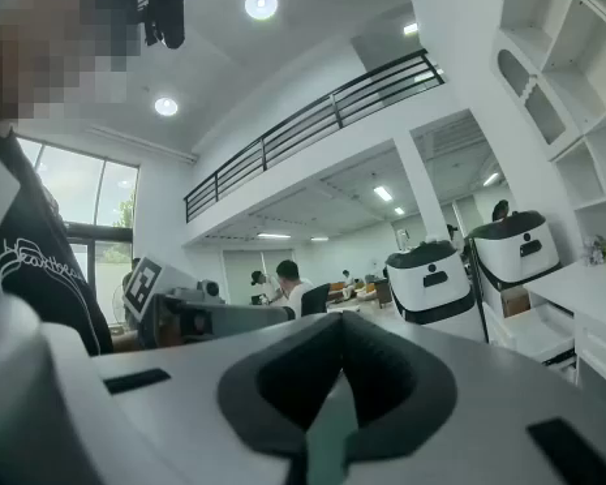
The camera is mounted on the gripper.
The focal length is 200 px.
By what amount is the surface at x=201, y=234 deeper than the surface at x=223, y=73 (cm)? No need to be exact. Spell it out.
One hundred twenty-four centimetres
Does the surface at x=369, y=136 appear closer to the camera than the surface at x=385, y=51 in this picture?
Yes
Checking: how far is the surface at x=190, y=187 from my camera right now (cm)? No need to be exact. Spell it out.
Five hundred eighteen centimetres
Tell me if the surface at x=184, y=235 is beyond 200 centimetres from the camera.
Yes
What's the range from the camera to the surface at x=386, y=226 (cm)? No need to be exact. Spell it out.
Five hundred fifty-one centimetres
